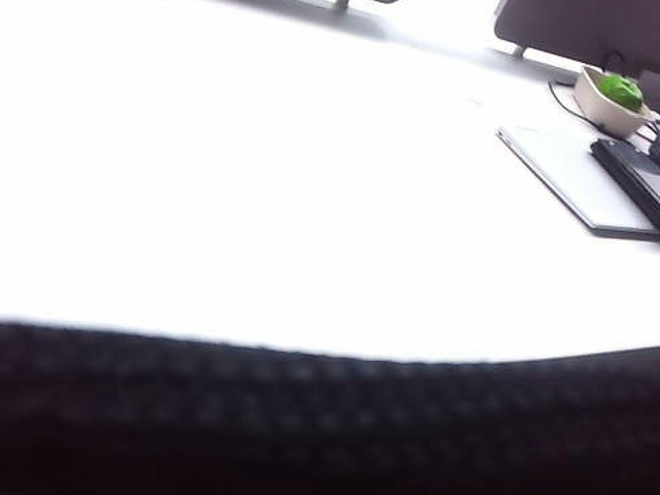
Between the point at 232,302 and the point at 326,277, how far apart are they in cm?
8.2

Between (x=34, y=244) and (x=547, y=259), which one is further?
(x=547, y=259)

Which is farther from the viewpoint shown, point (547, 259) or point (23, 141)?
point (547, 259)

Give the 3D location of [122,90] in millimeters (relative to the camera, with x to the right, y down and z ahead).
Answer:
(-179, -135, 540)

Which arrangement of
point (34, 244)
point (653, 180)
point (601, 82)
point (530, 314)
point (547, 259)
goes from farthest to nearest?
point (601, 82) → point (653, 180) → point (547, 259) → point (530, 314) → point (34, 244)

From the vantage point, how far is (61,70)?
52.7 centimetres

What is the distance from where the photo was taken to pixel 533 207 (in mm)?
677

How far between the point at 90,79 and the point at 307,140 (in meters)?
0.197

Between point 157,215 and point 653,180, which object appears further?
point 653,180

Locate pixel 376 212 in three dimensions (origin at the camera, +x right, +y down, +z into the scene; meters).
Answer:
(0.041, -0.031, 0.540)

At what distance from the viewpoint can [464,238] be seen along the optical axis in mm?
564

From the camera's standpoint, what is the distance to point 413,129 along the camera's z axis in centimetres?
71.8

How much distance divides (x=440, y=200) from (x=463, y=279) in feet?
0.397

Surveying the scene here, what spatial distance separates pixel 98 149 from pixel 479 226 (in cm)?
34.8

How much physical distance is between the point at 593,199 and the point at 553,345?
33.2 cm

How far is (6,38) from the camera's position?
0.535 metres

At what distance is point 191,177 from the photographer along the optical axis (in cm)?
47.6

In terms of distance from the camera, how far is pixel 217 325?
36.8cm

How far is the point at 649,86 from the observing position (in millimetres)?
1266

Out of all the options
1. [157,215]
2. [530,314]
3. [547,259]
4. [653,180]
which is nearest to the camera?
[157,215]

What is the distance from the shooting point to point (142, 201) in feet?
1.419

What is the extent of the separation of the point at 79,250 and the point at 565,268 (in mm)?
438

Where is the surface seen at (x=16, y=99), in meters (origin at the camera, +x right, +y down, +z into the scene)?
(-0.235, -0.110, 0.472)
